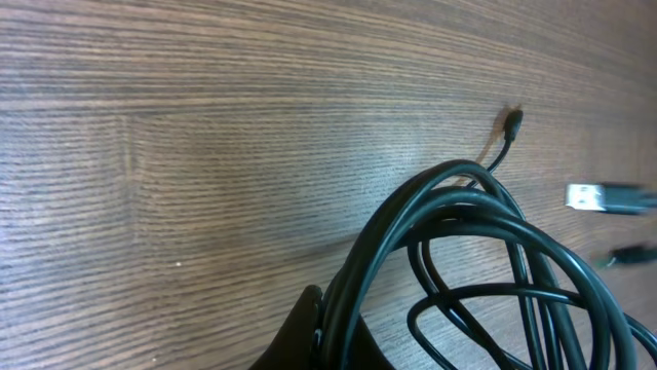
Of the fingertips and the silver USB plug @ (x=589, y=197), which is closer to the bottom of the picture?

the fingertips

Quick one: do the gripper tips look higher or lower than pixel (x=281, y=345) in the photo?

higher

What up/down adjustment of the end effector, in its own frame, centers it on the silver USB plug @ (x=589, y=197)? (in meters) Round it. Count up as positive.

-0.06

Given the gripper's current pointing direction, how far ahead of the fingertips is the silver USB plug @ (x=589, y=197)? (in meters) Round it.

0.17

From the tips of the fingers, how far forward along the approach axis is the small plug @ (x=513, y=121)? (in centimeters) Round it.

14

